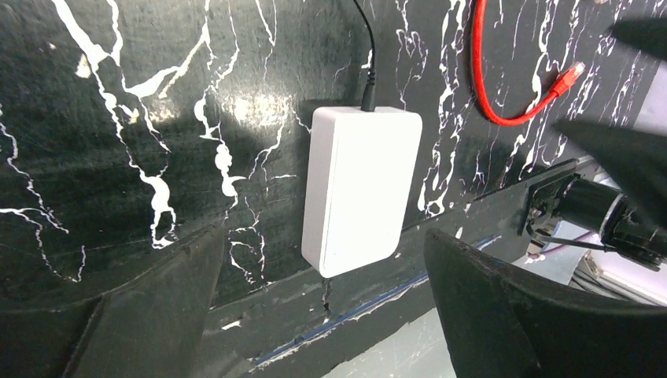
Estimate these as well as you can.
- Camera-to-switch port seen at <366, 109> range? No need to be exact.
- Around 193 millimetres.
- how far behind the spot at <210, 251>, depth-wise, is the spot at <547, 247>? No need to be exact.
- By about 388 millimetres.
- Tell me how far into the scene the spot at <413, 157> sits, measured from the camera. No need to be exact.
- The spot at <413, 157> sits about 219 millimetres away.
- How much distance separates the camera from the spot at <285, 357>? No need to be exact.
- The camera is 255 millimetres from the spot at <285, 357>.
